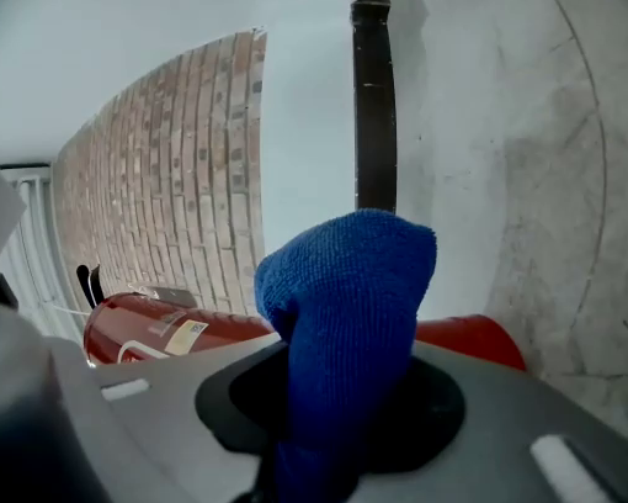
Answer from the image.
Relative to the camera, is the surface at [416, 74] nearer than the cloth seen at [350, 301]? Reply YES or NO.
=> NO.
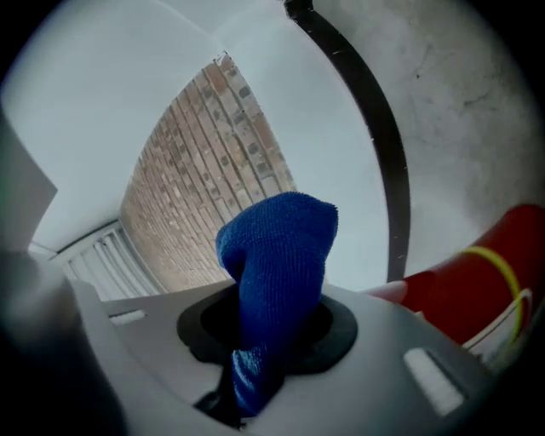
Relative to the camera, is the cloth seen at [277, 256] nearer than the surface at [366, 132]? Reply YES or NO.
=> YES.
